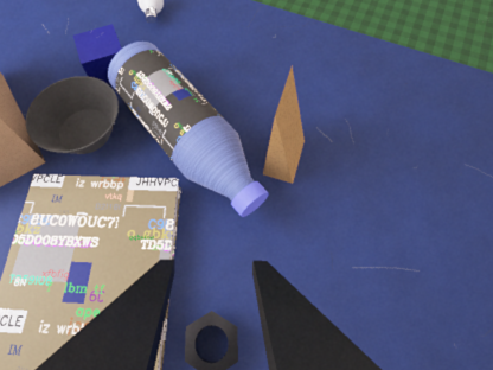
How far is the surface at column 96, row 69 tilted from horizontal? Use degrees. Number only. 90
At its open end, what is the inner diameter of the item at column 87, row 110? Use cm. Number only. 8.6
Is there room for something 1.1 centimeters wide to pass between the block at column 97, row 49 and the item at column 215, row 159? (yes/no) Yes.
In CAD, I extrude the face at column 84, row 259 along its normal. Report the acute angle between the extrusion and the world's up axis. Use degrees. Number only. 0
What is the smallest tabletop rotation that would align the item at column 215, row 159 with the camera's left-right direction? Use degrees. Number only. 50
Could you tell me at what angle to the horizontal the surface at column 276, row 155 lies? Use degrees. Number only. 90
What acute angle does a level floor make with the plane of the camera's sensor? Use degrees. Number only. 23
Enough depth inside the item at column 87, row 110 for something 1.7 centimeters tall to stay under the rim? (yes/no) Yes.
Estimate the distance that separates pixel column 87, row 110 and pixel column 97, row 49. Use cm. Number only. 6.6
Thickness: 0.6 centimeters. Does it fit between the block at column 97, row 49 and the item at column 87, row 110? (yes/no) Yes.
